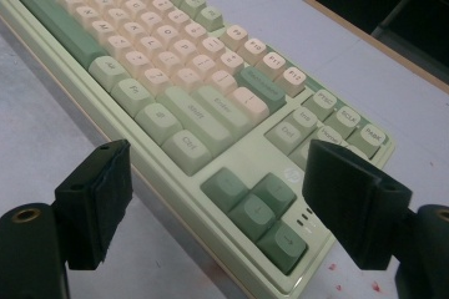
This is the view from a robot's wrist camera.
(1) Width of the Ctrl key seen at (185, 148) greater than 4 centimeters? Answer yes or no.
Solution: no
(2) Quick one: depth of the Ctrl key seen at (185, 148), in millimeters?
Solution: Depth: 141 millimeters.
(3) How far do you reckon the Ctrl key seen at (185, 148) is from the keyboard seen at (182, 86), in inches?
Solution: It's about 1.9 inches.
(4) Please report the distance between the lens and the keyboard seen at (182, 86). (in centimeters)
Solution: That's 17.1 centimeters.
